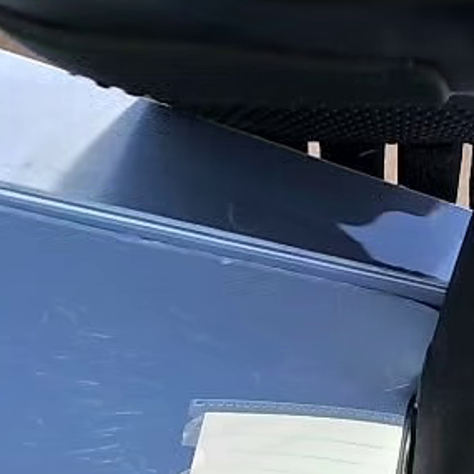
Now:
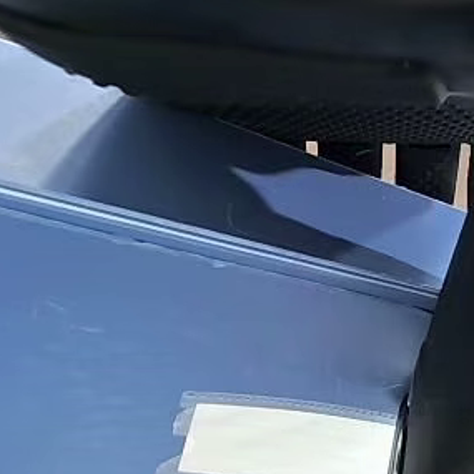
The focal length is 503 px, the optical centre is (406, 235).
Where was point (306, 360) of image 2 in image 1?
moved
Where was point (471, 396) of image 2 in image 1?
on the gripper
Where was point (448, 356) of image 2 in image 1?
on the gripper
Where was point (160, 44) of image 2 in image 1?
on the gripper
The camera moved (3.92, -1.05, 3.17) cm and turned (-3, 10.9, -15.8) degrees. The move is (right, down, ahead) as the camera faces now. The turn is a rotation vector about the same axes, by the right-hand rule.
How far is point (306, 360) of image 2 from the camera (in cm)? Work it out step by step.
Same point in image 1: it moved, so can't triangulate
Depth by eye ~ 9.8 cm
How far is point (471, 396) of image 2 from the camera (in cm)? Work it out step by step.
Same point in image 1: it moves with the camera, so can't triangulate
Depth by eye ~ 7.2 cm
